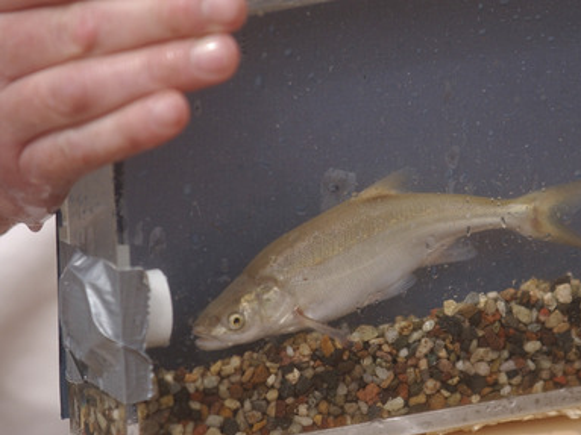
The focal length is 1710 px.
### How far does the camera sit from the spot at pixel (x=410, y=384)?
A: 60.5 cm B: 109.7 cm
A

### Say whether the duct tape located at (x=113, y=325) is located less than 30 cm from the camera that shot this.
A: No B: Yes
A

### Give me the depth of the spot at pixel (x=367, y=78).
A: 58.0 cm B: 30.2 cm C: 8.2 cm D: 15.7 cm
A

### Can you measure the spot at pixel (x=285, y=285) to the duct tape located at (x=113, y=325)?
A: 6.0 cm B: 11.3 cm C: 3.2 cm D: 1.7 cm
A

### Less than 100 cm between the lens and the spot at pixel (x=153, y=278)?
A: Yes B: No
A

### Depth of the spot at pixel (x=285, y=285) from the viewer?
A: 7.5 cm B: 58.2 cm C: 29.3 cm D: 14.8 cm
B

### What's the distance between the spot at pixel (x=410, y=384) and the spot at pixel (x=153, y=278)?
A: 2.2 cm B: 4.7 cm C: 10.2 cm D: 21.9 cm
C

